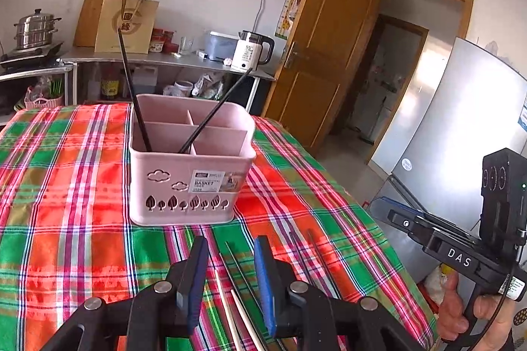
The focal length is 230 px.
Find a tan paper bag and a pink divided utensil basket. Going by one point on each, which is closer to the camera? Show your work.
Tan paper bag: at (133, 14), depth ≈ 90.4 cm
Pink divided utensil basket: at (194, 188), depth ≈ 27.4 cm
Comparison: 27.4 < 90.4
Closer: pink divided utensil basket
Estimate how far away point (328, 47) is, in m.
1.301
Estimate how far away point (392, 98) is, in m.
3.078
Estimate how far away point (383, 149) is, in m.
2.473
